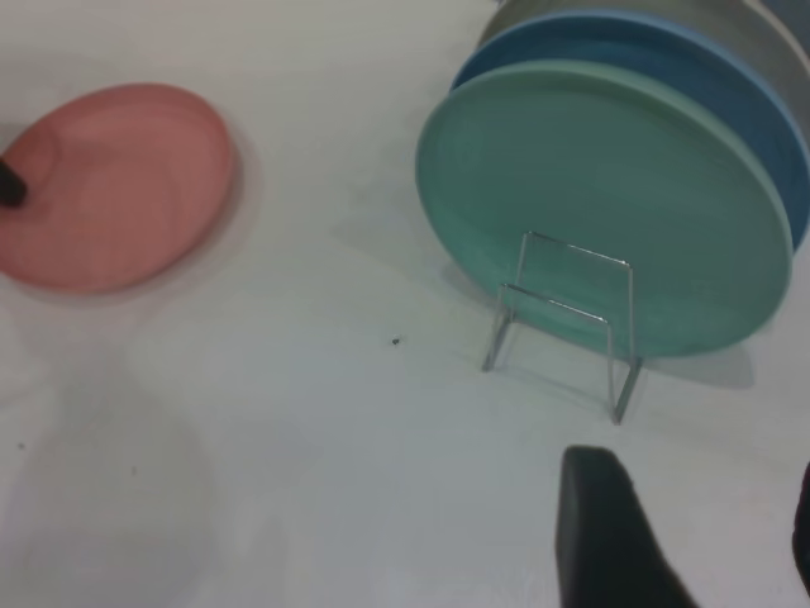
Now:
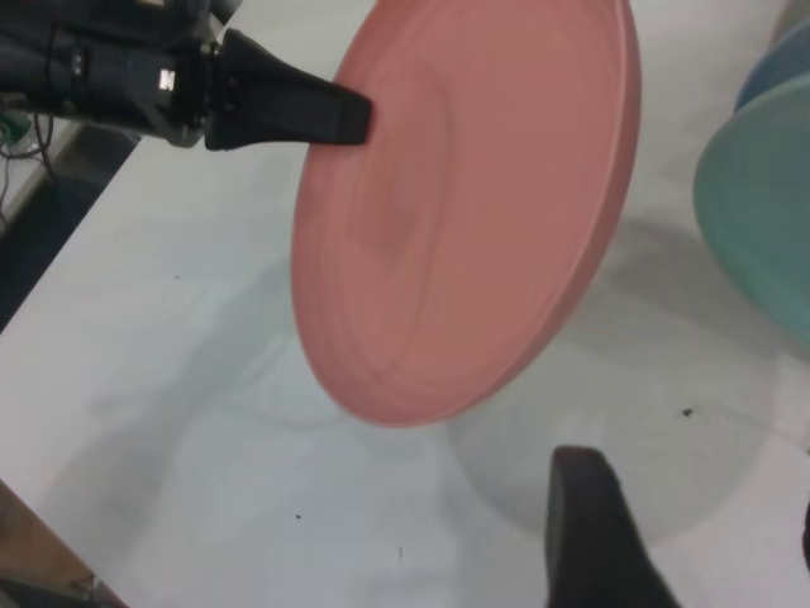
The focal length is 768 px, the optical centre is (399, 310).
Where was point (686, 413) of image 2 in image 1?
[394, 342]
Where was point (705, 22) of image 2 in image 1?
[420, 36]
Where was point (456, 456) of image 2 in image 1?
[194, 383]
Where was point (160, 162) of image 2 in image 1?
out of view
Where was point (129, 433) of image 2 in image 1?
out of view
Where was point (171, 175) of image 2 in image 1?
out of view
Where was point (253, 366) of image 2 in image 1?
out of view
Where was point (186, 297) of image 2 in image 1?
out of view
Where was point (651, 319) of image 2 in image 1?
[370, 269]
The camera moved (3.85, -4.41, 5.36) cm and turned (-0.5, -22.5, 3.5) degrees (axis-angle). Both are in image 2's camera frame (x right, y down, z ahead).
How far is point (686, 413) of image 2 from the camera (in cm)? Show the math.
In image 1: (394, 342)
Lens distortion: small
Corrected for the turn = (394, 342) rotated by (0.5, 22.5, -3.5) degrees = (713, 328)
Disparity in y = 328 - 413 = -85 px
Pixels from centre = 328 - 310 = 18 px
Depth = (focal length × move down - pixels from centre × move ahead) / disparity = (768 × (-4.41) - 18 × 5.36) / (-85) = (-3386.88 - 96.48) / (-85) = -3483.36 / (-85) = 41.0 cm
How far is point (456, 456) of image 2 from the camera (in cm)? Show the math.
In image 1: (194, 383)
Lens distortion: small
Corrected for the turn = (194, 383) rotated by (0.5, 22.5, -3.5) degrees = (505, 377)
Disparity in y = 377 - 456 = -79 px
Pixels from centre = 377 - 310 = 67 px
Depth = (focal length × move down - pixels from centre × move ahead) / disparity = (768 × (-4.41) - 67 × 5.36) / (-79) = (-3386.88 - 359.12) / (-79) = -3746 / (-79) = 47.4 cm
